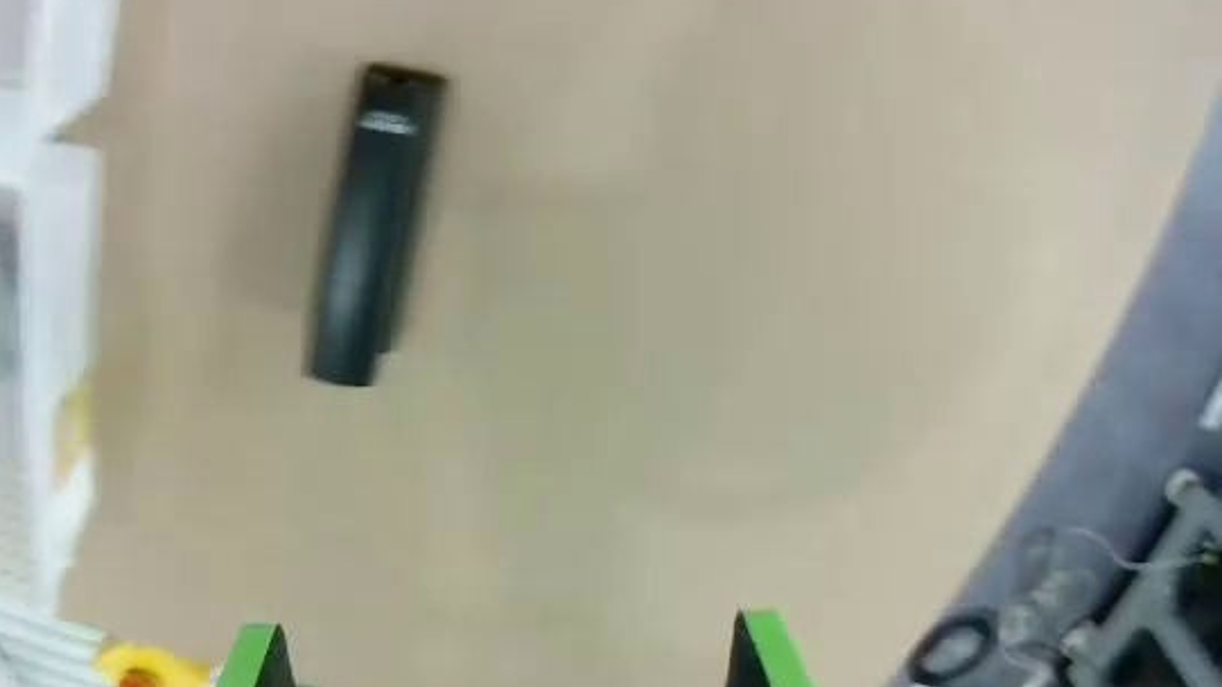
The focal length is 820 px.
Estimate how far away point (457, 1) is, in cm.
27.9
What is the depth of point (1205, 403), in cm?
139.8
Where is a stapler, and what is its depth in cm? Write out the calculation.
Pixel: (376, 220)
Edges: (329, 217), (418, 235)
Size in the image = sqrt((418 - 329)^2 + (235 - 217)^2) = 91 px
Physical size: about 3.2 cm
Depth = focal length * physical size / size in the image = 820 * 3.2 / 91 = 28.8 cm
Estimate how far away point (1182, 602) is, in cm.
142.2
